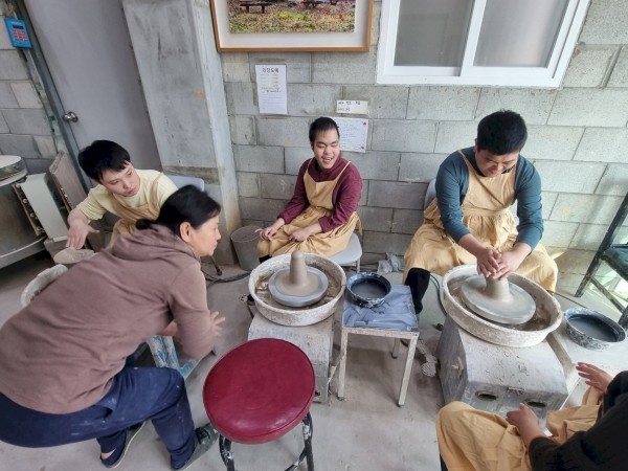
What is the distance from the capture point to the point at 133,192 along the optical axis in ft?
5.76

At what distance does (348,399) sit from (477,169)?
4.67ft

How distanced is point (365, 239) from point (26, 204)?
8.92 ft

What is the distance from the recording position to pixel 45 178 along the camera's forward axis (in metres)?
2.46

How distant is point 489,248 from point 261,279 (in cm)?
117

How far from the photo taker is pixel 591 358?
1.34m

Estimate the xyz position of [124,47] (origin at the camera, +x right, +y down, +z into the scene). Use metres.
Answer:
(-1.42, -1.41, 2.32)

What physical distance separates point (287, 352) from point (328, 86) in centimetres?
174

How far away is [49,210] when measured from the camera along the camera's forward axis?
98.2 inches

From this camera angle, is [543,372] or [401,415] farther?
[401,415]

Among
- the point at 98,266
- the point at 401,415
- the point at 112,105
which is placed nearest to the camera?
the point at 98,266

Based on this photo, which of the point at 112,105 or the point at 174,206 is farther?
the point at 112,105

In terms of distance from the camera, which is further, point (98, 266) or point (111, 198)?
point (111, 198)

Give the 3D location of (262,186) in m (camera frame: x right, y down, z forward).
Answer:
(-0.43, -0.41, 2.59)

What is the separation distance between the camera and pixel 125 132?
2.64m

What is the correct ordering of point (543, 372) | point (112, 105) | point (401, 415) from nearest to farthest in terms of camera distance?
1. point (543, 372)
2. point (401, 415)
3. point (112, 105)

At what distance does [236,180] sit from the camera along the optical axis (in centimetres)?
260

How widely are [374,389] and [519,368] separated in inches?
28.6

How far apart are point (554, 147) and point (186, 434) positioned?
264cm

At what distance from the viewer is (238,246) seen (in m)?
2.54

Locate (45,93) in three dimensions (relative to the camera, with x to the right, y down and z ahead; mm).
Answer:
(-2221, -1173, 2570)

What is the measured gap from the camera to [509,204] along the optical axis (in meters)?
1.74

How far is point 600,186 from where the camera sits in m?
2.09
